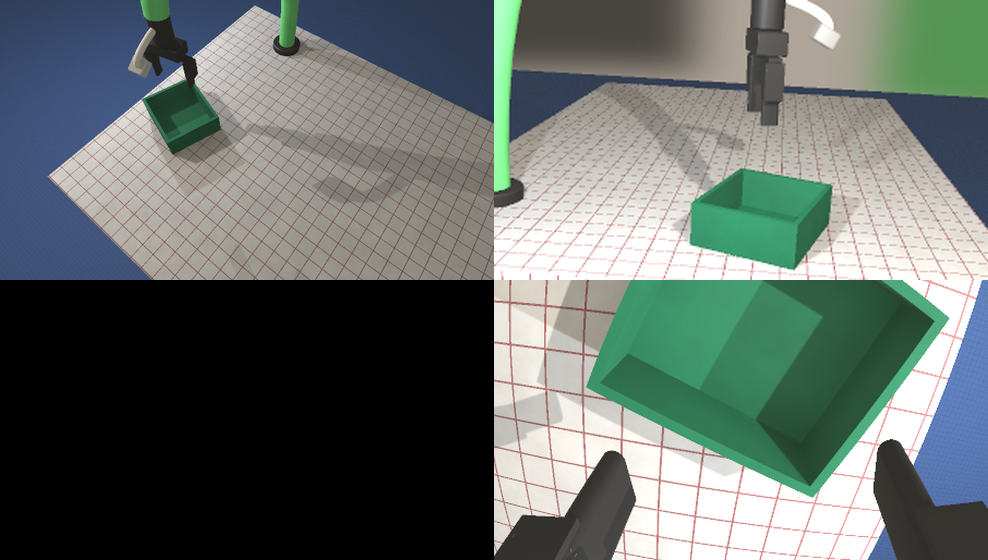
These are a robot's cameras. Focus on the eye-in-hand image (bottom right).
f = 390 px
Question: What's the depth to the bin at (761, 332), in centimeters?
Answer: 27.1 centimeters

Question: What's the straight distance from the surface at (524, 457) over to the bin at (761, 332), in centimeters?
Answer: 25.1 centimeters

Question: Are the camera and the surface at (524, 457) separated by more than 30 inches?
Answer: No

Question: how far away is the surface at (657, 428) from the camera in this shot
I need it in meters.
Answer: 0.313 meters

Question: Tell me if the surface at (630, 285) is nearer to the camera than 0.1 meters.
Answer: No

